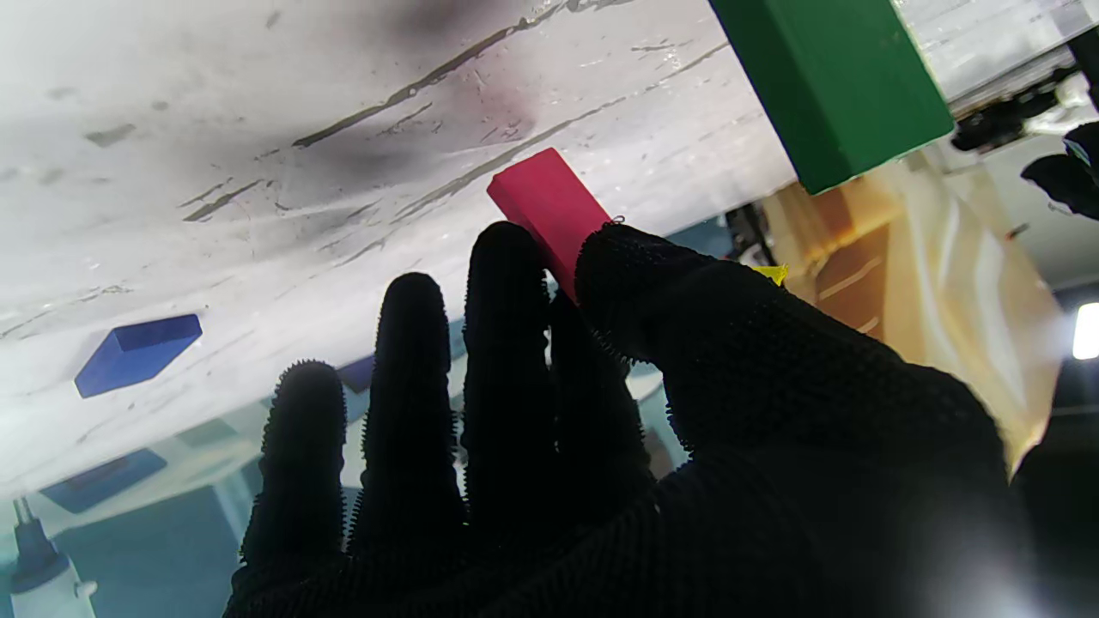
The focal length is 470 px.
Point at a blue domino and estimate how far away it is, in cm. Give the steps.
Position in the image: (138, 354)
Endpoints: (81, 369), (202, 332)
Size in the image = sqrt((202 - 81)^2 + (369 - 332)^2) = 127 px
Actual size ≈ 3.6 cm
Distance from the camera = focal length * actual size / size in the image = 470 * 3.6 / 127 = 13.3 cm
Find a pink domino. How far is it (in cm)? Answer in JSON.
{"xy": [549, 202], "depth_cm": 11.5}
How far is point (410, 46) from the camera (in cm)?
6.4
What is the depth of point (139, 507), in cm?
45.8
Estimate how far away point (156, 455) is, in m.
0.479
